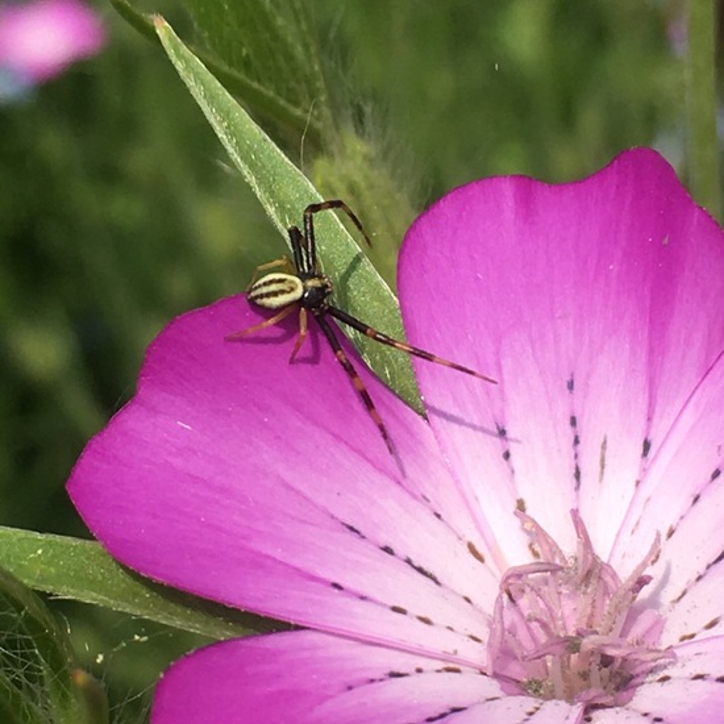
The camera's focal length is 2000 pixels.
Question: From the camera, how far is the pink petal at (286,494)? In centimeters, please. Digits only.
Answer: 9.9

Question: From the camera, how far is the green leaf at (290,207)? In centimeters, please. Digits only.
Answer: 9.9

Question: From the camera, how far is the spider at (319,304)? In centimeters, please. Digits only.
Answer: 10.3

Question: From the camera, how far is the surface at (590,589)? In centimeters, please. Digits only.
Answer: 10.5

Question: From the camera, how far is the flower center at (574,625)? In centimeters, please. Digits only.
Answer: 10.6

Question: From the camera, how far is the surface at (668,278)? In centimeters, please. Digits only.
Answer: 10.2

